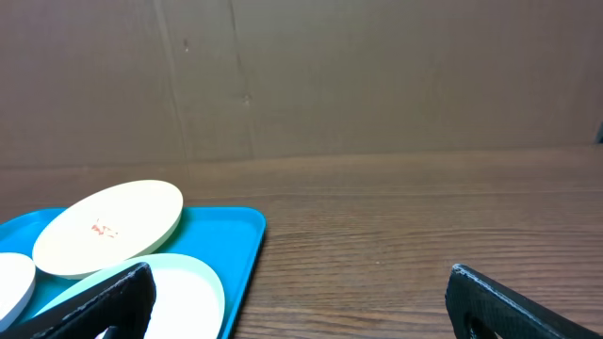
fingertips to the white plate near 114,227 under 700 millimetres? True or false?
=> True
How far does the tray near 219,234 lie from the point of view of this shot?
=> Approximately 421 millimetres
Is the tray near 219,234 to the gripper's left or to its right?
=> Left
